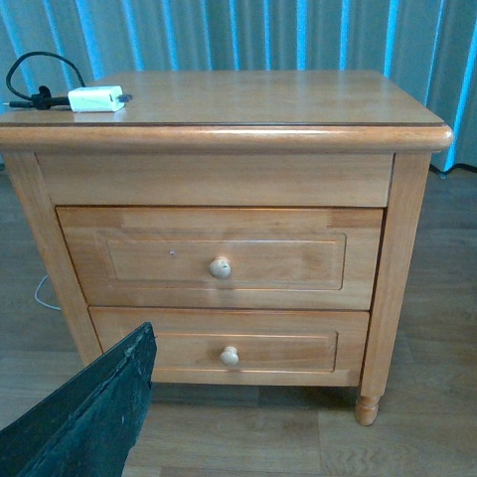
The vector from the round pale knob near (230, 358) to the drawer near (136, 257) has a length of 18.6 cm.
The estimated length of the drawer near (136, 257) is 36.7 cm.
